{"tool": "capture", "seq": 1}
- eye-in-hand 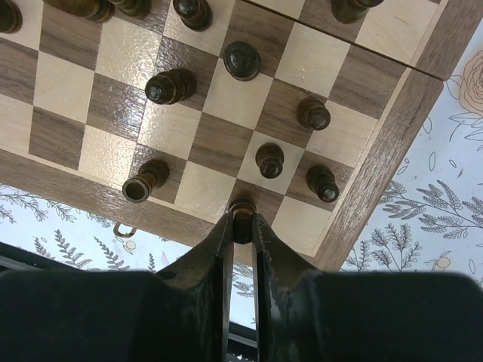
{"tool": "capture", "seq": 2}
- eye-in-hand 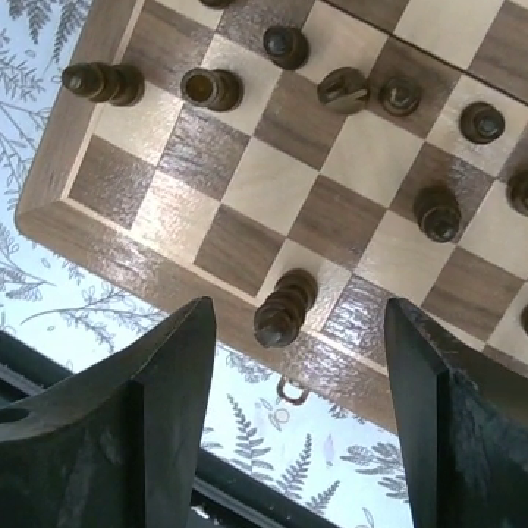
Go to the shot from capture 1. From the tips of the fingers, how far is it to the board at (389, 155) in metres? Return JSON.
{"estimate_m": 0.092}
